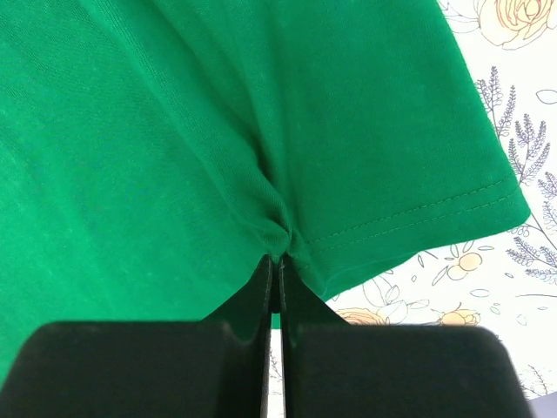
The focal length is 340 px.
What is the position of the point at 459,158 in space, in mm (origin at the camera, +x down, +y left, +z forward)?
(-20, -68, 127)

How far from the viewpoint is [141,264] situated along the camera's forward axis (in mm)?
175

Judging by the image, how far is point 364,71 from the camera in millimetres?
119

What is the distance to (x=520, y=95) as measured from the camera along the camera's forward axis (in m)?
0.120

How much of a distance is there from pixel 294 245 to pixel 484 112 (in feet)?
0.285

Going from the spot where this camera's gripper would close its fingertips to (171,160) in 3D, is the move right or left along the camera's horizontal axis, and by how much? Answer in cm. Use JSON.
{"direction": "left", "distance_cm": 4.4}

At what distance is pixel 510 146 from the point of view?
0.130 m

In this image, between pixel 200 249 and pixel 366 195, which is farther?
pixel 200 249

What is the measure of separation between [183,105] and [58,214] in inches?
3.52

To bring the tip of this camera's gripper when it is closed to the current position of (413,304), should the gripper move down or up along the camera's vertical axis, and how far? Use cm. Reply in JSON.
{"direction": "down", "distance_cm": 2.8}

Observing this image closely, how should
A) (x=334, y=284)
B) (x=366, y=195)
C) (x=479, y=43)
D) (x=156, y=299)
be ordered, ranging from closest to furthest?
(x=479, y=43) < (x=366, y=195) < (x=334, y=284) < (x=156, y=299)

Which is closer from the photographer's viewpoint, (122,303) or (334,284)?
(334,284)

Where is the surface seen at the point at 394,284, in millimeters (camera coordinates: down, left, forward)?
(35, -57, 169)

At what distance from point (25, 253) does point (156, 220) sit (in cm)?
7.6

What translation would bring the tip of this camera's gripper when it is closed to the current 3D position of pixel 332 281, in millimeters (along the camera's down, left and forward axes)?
(13, -27, 11)

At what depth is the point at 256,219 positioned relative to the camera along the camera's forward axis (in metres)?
0.145

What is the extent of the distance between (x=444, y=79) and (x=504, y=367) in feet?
0.359

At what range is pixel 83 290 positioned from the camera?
18.5 centimetres

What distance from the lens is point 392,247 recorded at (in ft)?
0.477

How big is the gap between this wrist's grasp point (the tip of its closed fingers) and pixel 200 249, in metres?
0.041

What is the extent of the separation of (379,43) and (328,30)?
1.7 cm

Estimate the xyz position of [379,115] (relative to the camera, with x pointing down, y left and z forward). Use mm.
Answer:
(-36, -37, 125)

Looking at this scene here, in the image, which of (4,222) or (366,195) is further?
(4,222)

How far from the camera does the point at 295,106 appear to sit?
5.02 inches

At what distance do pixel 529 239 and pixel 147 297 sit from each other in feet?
0.623

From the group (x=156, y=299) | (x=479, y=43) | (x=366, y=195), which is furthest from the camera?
(x=156, y=299)

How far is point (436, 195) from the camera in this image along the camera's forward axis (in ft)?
0.438
